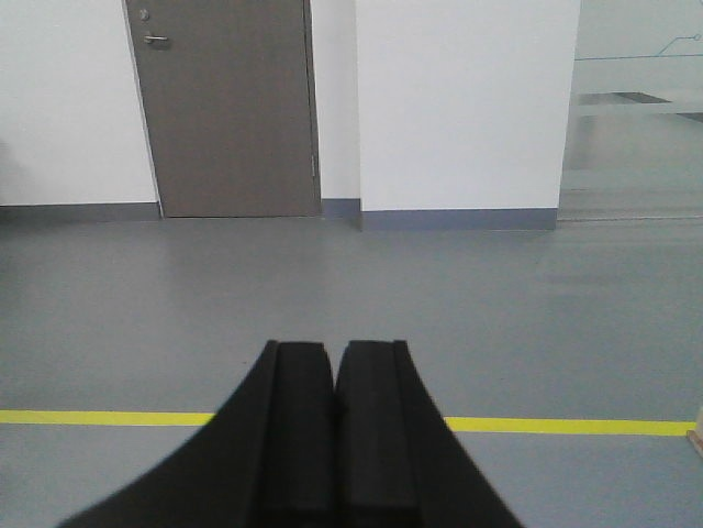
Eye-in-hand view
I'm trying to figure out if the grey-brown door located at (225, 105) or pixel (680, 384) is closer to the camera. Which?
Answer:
pixel (680, 384)
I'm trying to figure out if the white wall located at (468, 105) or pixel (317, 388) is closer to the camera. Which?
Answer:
pixel (317, 388)
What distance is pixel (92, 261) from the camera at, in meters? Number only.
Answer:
2.591
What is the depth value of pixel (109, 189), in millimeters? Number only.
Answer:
3069
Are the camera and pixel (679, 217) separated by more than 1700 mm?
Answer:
Yes
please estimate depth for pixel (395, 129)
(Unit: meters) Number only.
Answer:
2.554
